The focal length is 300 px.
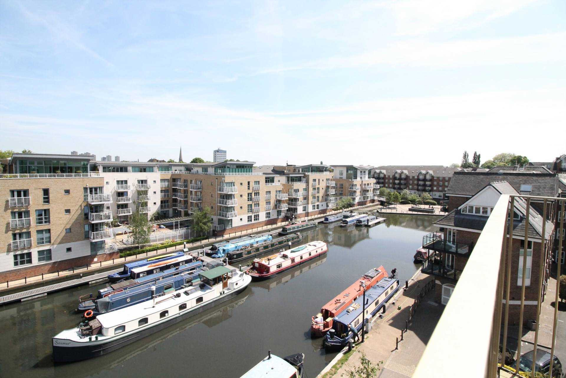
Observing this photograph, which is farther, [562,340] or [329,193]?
[329,193]

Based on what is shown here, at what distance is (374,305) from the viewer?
20.4 m

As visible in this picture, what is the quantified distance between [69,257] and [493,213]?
105 feet

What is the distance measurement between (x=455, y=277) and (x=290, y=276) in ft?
47.5

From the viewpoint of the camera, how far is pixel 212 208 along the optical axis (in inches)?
1620

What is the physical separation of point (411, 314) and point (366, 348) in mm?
4469

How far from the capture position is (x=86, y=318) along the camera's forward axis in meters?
19.8

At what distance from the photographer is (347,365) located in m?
14.9

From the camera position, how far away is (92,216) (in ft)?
89.7

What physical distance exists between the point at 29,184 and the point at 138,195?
16.5 meters

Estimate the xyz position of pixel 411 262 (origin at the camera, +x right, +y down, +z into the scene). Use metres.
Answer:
(13.64, 7.77, 32.06)

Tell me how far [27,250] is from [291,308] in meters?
21.9

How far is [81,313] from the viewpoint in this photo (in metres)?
20.8

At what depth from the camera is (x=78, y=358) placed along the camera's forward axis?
54.1ft

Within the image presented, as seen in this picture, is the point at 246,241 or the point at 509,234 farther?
the point at 246,241

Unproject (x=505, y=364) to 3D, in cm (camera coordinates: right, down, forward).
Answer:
(920, 725, 1244)

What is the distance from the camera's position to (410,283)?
25.2m

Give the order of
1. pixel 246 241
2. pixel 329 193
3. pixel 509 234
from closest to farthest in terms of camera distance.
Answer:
pixel 509 234, pixel 246 241, pixel 329 193

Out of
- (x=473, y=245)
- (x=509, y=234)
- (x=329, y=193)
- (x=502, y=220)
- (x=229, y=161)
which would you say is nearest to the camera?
(x=502, y=220)

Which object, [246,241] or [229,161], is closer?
[246,241]

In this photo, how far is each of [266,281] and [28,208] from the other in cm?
2072

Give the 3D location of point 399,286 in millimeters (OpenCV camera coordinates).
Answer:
(9802, 8166, 25312)

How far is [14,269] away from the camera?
78.8 feet
